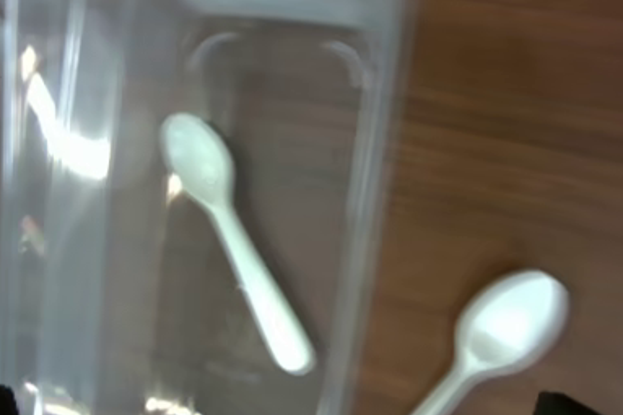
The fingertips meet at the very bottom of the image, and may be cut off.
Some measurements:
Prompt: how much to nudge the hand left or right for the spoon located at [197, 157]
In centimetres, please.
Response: Estimate: 4.3 cm to the left.

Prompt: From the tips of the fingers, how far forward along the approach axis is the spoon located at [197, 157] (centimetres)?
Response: About 20.9 cm.

